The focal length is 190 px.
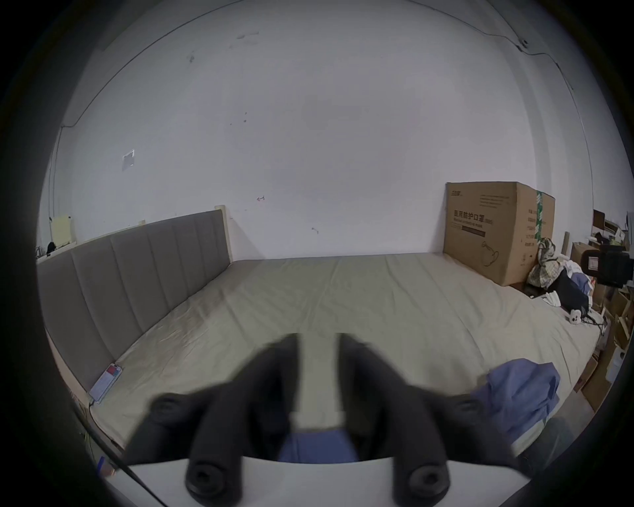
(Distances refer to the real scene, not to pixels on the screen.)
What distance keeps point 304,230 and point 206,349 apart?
34.90 inches

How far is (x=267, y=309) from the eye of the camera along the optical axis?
24.33 inches

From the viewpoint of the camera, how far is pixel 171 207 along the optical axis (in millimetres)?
1107

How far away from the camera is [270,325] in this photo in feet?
1.75

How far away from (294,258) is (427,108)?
138.8cm

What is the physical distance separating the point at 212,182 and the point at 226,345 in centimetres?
106.7

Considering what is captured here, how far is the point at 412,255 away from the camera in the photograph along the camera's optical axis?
3.652ft

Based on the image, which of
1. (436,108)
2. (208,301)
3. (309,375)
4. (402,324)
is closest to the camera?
(309,375)

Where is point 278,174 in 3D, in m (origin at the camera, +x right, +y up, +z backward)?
(-0.239, 0.486, -1.065)

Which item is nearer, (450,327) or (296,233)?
(450,327)

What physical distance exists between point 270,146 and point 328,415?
4.121 ft

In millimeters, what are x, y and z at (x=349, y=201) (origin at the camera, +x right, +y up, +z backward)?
(199, 320, -1106)

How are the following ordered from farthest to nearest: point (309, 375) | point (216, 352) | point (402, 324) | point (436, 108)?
point (436, 108), point (402, 324), point (216, 352), point (309, 375)

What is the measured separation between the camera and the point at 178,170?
1.03 metres

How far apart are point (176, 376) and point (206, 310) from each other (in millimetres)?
320

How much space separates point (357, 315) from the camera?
22.24 inches

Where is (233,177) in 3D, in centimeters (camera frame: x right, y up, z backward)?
(-53.8, 49.5, -106.6)

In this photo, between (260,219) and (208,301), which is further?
(260,219)

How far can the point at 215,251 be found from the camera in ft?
3.21

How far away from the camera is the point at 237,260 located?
122.6 cm

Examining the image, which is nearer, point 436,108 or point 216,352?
point 216,352

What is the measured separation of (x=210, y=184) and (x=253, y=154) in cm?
35.6

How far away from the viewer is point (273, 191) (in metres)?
1.10
